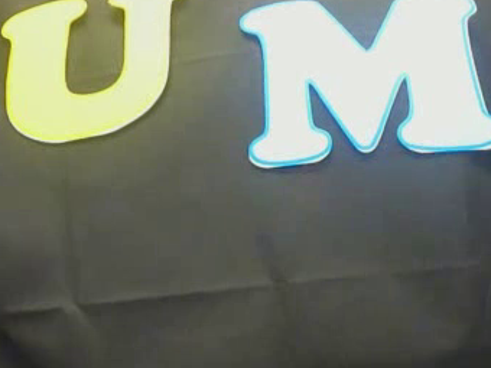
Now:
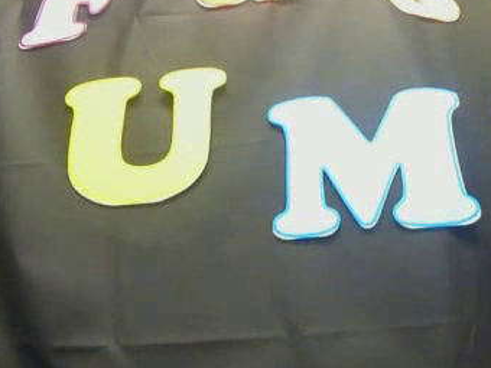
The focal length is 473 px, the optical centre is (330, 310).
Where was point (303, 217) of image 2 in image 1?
[287, 140]
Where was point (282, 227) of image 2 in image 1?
[260, 153]
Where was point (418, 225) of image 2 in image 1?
[427, 149]
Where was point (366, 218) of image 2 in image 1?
[363, 140]
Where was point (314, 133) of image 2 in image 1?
[297, 41]
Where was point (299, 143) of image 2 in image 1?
[279, 53]
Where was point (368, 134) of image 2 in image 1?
[365, 42]
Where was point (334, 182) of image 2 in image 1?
[323, 98]
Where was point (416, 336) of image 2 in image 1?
[426, 285]
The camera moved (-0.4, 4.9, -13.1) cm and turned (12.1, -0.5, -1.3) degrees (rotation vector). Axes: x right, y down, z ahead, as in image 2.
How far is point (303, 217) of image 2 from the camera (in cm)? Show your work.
Same point in image 1: (287, 140)
Lens distortion: too large to triangulate
Depth ≈ 76.5 cm
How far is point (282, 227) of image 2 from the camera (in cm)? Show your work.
Same point in image 1: (260, 153)
Lens distortion: too large to triangulate
Depth ≈ 76.6 cm
